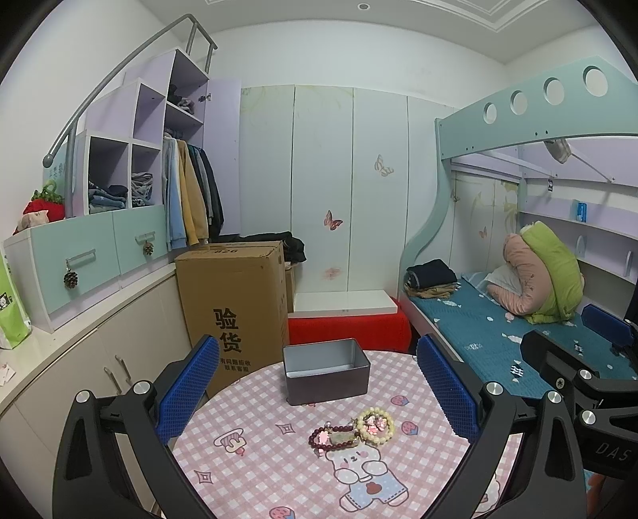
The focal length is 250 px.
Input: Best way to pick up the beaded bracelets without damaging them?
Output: Grip lightly, lift slowly, don't stretch them.
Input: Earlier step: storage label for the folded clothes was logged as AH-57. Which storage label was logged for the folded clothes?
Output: AH-57
Input: I'd like to know which is nearer the camera: the tall cardboard box at 235,303 or pixel 303,258.
Output: the tall cardboard box at 235,303
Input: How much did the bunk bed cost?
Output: Can't tell from a photo.
Input: What distance separates the pink checked cloth at 255,471 from the camera? Round it. Say it as you would aloud.
Output: twenty-four centimetres
Input: What is the distance between the camera and the point at 510,339? Round it. Say it as you would aloud.
Output: ninety-four centimetres
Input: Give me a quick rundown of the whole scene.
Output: It's a bedroom with a round table in front, covered by a pink checked cloth with a grey bin and beaded bracelets on it. Purple and teal shelving with hanging clothes is on the left, next to a large cardboard box. On the right is a teal-framed bunk bed with blue bedding and a bundle of pink and green fabric.
